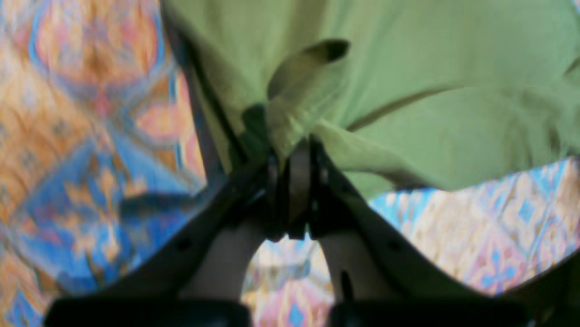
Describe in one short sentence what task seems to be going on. The gripper seems to be handling a piece of cloth, perhaps to fold or move it.
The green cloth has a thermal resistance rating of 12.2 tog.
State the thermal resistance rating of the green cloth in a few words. 12.2 tog
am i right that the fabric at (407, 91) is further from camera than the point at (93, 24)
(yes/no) yes
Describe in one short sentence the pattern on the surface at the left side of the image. It has an ornate, multicoloured pattern with blue, orange and white shapes.
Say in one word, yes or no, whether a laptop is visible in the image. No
